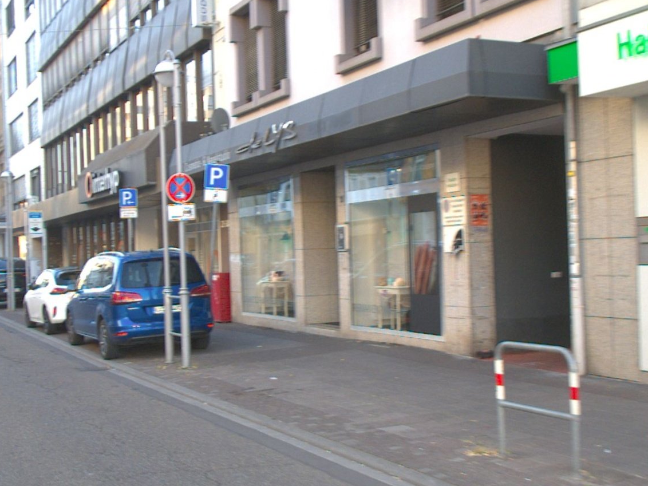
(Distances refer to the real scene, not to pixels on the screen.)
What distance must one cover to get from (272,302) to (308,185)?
408cm

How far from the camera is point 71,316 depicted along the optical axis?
1827 cm

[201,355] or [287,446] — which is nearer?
[287,446]

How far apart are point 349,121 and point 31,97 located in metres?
36.8

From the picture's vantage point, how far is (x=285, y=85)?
18324mm

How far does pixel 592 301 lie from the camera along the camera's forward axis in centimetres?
1103

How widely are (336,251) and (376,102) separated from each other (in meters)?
6.09

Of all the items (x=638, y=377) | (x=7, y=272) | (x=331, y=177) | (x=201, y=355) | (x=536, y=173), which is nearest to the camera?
(x=638, y=377)

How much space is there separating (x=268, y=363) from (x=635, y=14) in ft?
21.8

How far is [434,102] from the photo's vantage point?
36.9ft

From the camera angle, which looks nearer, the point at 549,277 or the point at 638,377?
the point at 638,377

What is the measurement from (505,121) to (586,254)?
2172 mm

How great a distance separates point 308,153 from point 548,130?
4.93 m

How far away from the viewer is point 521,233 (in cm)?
1357

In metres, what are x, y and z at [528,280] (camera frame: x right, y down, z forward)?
(2.96, 0.52, 13.51)

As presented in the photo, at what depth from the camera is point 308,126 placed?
1429cm

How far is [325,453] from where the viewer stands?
297 inches

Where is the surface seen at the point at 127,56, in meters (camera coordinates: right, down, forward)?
(-6.27, -5.65, 29.34)

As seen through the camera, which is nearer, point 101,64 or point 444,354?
point 444,354

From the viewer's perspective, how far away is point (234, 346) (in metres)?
15.9

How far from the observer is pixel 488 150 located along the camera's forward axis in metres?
13.2

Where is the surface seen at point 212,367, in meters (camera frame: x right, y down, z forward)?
(-1.59, 1.68, 13.08)

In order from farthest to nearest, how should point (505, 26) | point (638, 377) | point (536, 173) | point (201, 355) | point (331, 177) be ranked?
point (331, 177), point (201, 355), point (536, 173), point (505, 26), point (638, 377)
